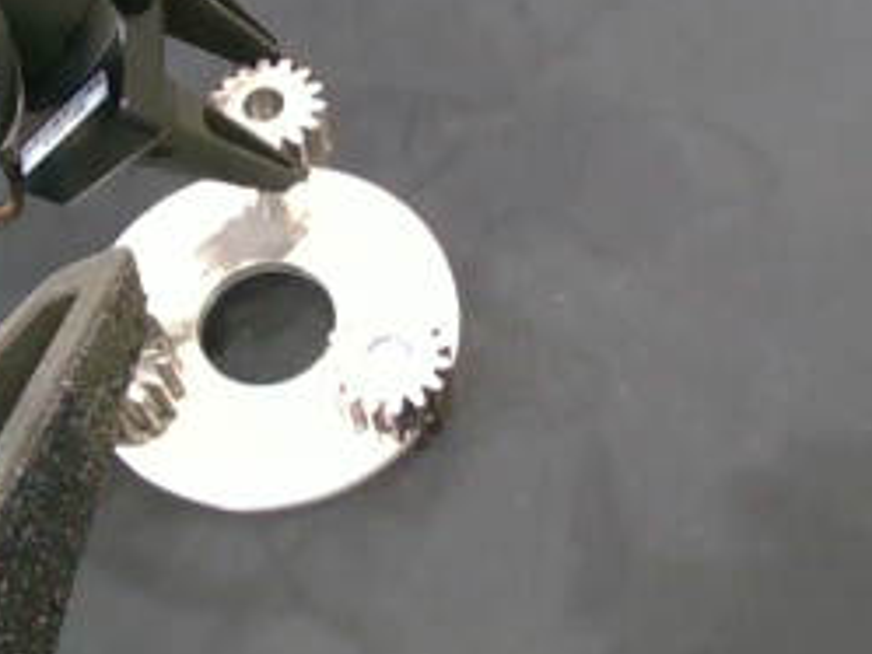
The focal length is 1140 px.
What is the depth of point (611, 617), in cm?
37.0
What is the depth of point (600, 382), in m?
0.409
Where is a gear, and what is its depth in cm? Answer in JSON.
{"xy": [393, 396], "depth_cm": 38.0}
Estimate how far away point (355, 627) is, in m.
0.369
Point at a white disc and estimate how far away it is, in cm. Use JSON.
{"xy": [260, 449], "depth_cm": 39.1}
